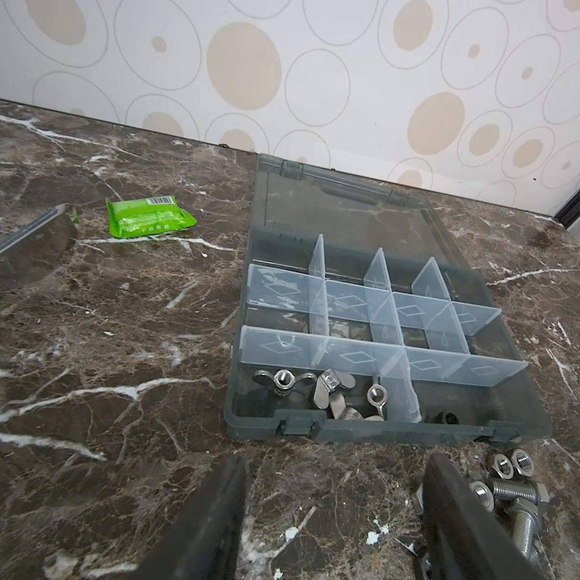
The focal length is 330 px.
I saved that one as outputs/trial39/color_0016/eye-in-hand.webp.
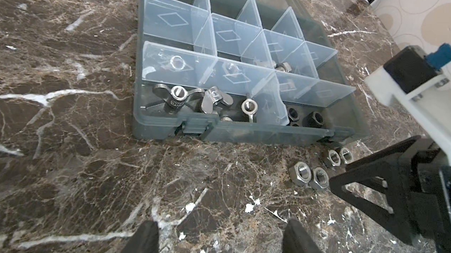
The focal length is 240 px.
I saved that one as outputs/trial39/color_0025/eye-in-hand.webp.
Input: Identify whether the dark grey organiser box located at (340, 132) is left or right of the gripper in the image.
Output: right
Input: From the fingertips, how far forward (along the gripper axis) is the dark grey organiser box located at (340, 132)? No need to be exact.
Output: ~18 centimetres
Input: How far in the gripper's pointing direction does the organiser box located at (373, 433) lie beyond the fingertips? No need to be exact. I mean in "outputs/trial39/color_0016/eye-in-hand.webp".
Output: ~13 centimetres
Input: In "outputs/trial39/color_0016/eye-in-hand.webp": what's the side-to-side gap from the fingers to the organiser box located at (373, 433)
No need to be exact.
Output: right by 4 centimetres
